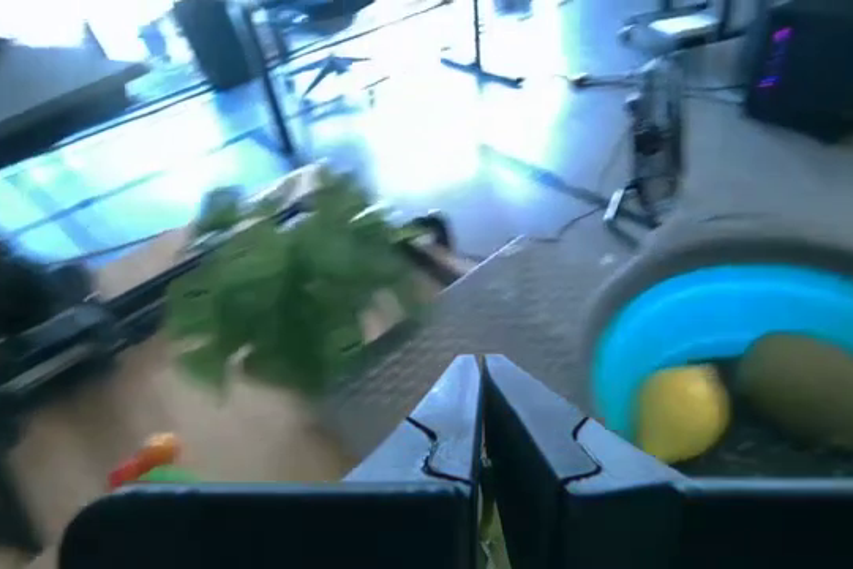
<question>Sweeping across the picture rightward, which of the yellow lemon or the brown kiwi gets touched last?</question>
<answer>The brown kiwi.</answer>
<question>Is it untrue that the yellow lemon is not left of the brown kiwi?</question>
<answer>Yes.</answer>
